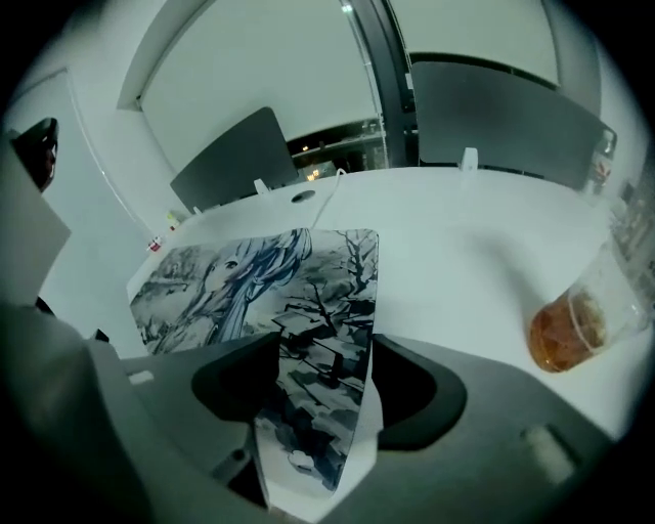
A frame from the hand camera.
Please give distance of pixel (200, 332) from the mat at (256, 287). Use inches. 4.5
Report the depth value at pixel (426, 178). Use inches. 11.2
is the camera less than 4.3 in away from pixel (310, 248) nope
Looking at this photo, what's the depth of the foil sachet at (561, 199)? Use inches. not in the image
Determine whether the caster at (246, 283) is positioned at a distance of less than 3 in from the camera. no caster visible
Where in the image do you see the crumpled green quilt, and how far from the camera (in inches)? no crumpled green quilt visible
